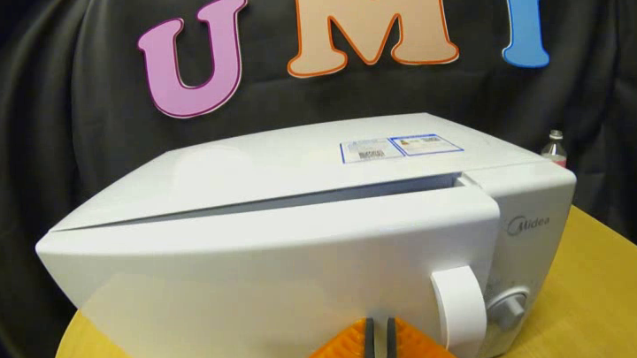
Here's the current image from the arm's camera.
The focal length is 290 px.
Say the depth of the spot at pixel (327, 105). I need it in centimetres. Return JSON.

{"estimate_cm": 54.9}

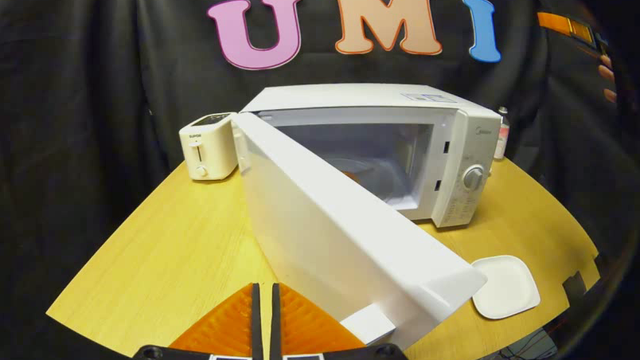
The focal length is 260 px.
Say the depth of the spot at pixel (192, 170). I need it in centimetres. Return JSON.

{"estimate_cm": 60.4}

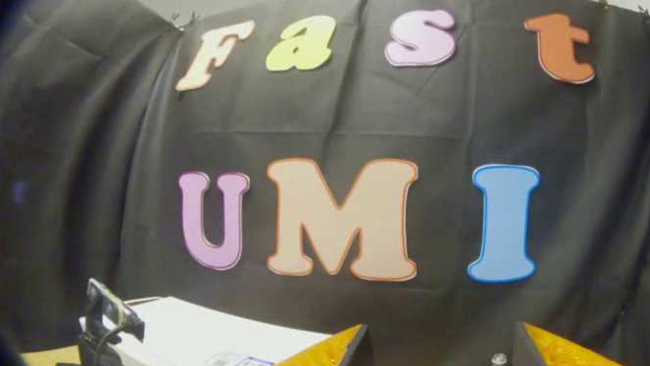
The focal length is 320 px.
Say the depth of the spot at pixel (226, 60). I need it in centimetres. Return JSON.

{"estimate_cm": 100.6}

